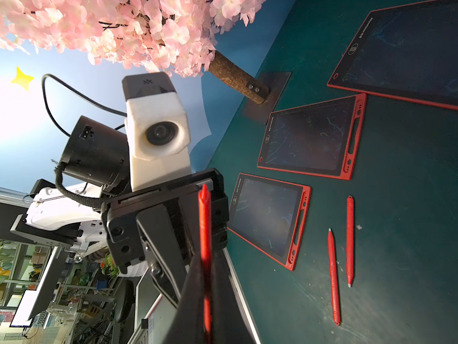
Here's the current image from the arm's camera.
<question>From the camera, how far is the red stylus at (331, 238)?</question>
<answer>Looks like 318 mm.</answer>
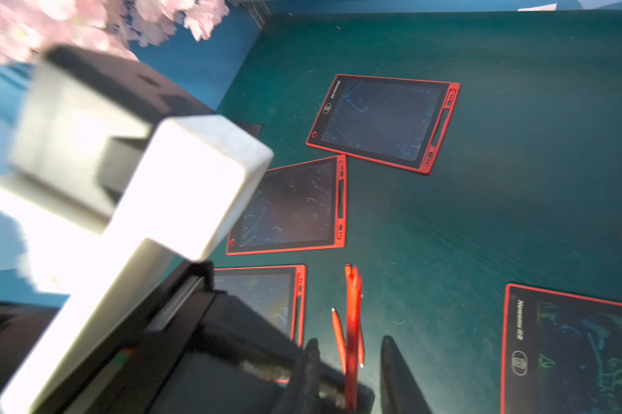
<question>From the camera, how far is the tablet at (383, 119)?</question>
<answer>Looks like 416 mm.</answer>
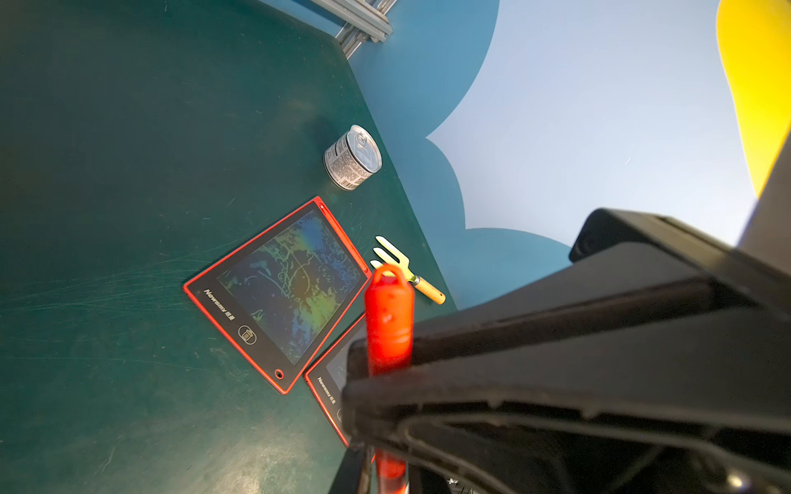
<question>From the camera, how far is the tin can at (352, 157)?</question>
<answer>Looks like 418 mm.</answer>
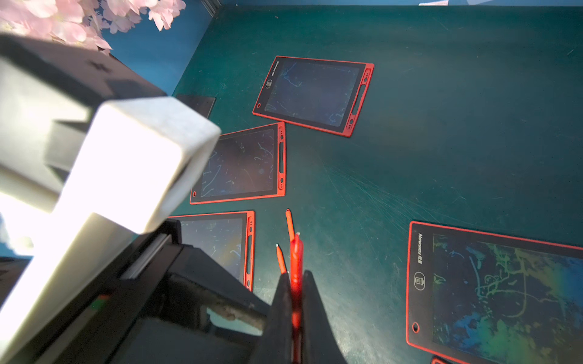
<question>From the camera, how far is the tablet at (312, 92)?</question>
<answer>Looks like 418 mm.</answer>
